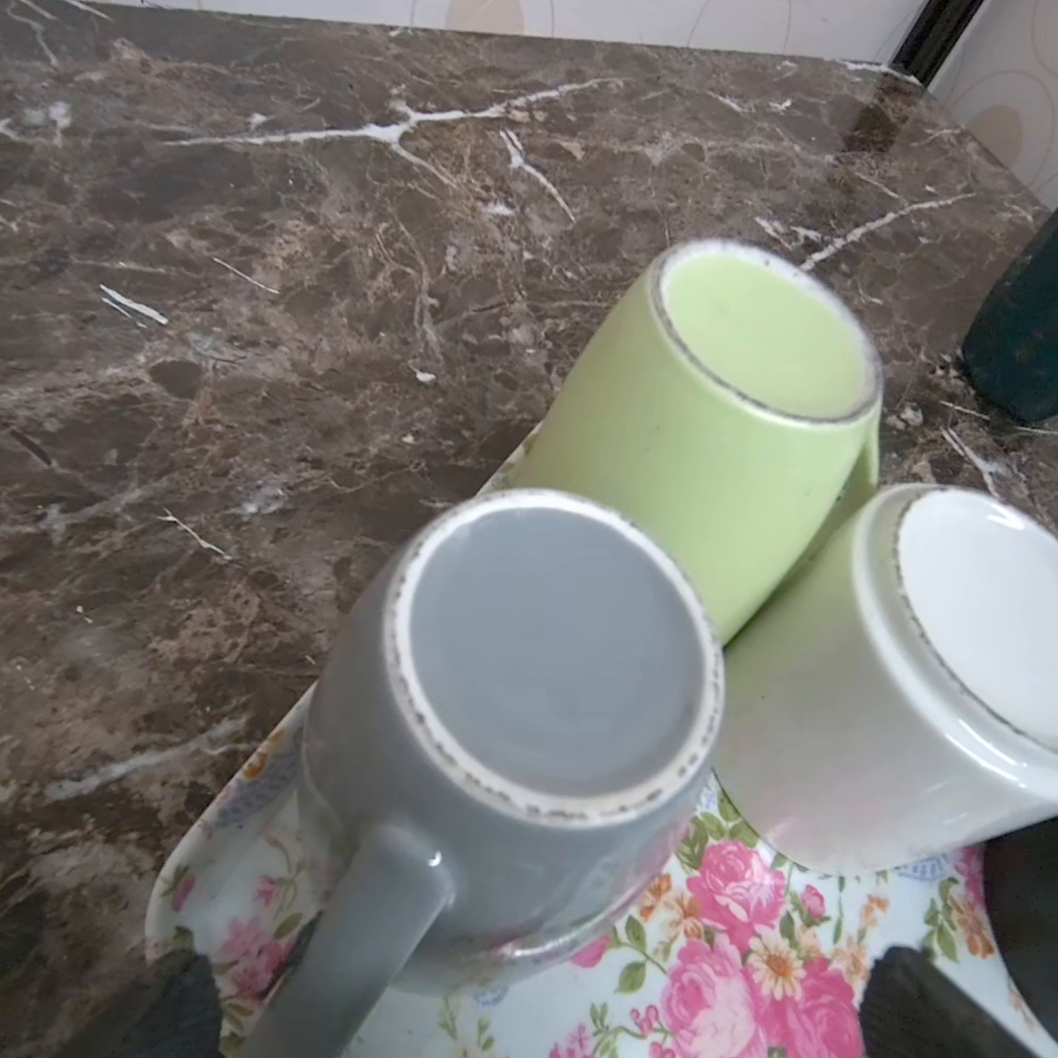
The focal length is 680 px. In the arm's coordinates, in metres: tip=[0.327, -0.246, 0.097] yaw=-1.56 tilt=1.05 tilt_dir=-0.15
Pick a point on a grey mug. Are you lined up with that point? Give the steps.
Grey mug: pixel (515, 703)
Going straight down, the gripper lands at: (436, 1025)
Error right in the picture ≈ -0.008 m (measured in the arm's xy plane; from this camera angle, the point appears right of the landing spot)
Error up in the picture ≈ 0.033 m
Picture right, in the arm's axes = (cos(yaw), sin(yaw)) = (cos(-1.56), sin(-1.56)) = (0.011, -1.000)
Picture up, in the arm's axes = (-sin(yaw), cos(yaw)) = (1.000, 0.011)
Move = error right × picture right + error up × picture up = -0.008 × (0.011, -1.000) + 0.033 × (1.000, 0.011) = (0.033, 0.008) m
Target = tip + move = (0.327, -0.246) + (0.033, 0.008) = (0.360, -0.238) m
Length of the move = √(0.033² + 0.008²) = 0.034 m
Lined up (within 0.02 m)? 0.034 ≥ 0.02, so no
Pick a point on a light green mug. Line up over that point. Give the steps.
Light green mug: pixel (717, 409)
Going straight down, the gripper lands at: (436, 1025)
Error right in the picture ≈ 0.034 m
Error up in the picture ≈ 0.098 m
Picture right, in the arm's axes = (cos(yaw), sin(yaw)) = (cos(-1.56), sin(-1.56)) = (0.011, -1.000)
Picture up, in the arm's axes = (-sin(yaw), cos(yaw)) = (1.000, 0.011)
Move = error right × picture right + error up × picture up = 0.034 × (0.011, -1.000) + 0.098 × (1.000, 0.011) = (0.098, -0.033) m
Target = tip + move = (0.327, -0.246) + (0.098, -0.033) = (0.425, -0.279) m
Length of the move = √(0.098² + (-0.033)²) = 0.103 m
Lined up already (within 0.02 m)? 0.103 ≥ 0.02, so no
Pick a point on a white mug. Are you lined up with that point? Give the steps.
White mug: pixel (933, 670)
Going straight down, the gripper lands at: (436, 1025)
Error right in the picture ≈ 0.091 m
Error up in the picture ≈ 0.059 m
Picture right, in the arm's axes = (cos(yaw), sin(yaw)) = (cos(-1.56), sin(-1.56)) = (0.011, -1.000)
Picture up, in the arm's axes = (-sin(yaw), cos(yaw)) = (1.000, 0.011)
Move = error right × picture right + error up × picture up = 0.091 × (0.011, -1.000) + 0.059 × (1.000, 0.011) = (0.060, -0.090) m
Target = tip + move = (0.327, -0.246) + (0.060, -0.090) = (0.387, -0.336) m
Length of the move = √(0.060² + (-0.090)²) = 0.108 m
Lined up (within 0.02 m)? 0.108 ≥ 0.02, so no
